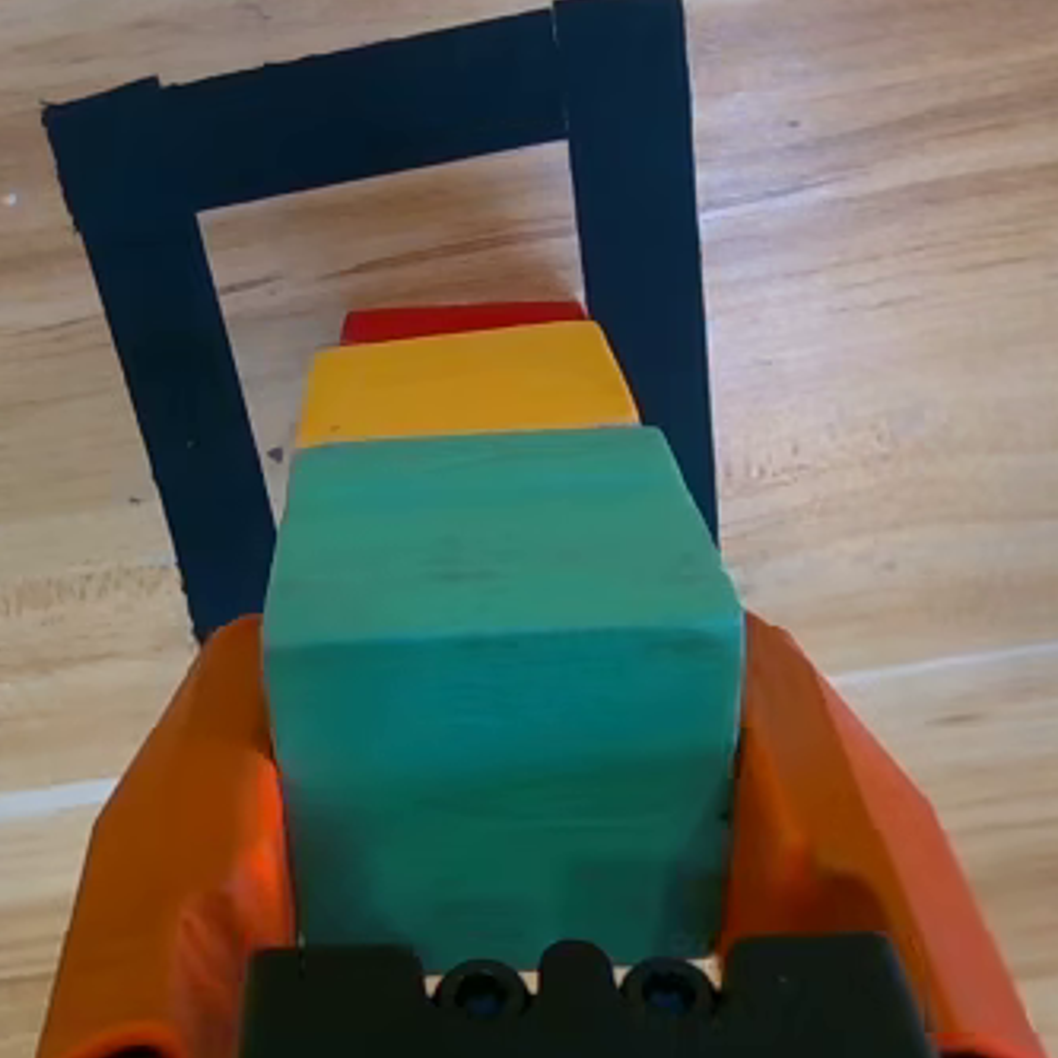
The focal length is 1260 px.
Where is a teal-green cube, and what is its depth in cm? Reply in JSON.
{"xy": [503, 614], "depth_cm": 11.8}
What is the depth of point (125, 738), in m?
0.26
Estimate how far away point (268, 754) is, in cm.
12.4
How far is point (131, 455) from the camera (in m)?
0.23
